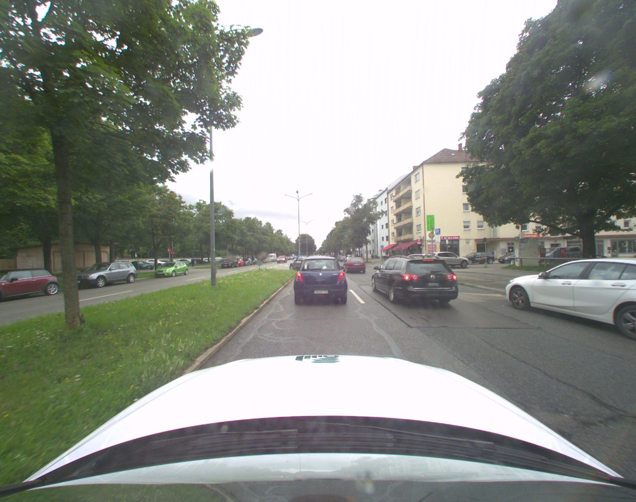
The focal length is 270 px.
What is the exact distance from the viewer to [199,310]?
6.10 metres

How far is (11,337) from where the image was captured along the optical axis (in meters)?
4.47

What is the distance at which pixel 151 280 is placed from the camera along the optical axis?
20.6 metres

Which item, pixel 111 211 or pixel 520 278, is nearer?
pixel 520 278

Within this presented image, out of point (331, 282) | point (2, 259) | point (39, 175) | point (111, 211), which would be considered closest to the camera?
point (39, 175)

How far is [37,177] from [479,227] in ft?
152

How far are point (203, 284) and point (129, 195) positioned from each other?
23.7 feet

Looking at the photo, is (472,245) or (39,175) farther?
(472,245)

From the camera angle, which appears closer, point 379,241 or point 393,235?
point 393,235

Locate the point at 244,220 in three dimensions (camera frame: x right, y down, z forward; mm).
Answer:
(-17325, -7037, 62373)

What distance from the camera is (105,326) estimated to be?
465 cm

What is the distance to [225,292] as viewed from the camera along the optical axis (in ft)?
30.4

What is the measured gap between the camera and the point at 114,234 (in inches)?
844

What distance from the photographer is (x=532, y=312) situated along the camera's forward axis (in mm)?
6905

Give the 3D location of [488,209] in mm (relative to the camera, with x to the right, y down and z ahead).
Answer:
(11952, -2836, 18909)

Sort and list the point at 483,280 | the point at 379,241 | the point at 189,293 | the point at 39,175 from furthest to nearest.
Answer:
the point at 379,241 → the point at 483,280 → the point at 189,293 → the point at 39,175

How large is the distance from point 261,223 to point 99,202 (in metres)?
50.6

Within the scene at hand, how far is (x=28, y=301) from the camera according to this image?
11.1 m

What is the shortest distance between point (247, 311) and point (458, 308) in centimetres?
553

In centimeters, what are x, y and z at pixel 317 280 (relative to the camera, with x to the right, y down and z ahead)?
(-3, 87, 794)

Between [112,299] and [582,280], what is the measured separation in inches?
486

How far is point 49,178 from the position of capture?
4837mm

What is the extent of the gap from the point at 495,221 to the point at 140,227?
31496 millimetres
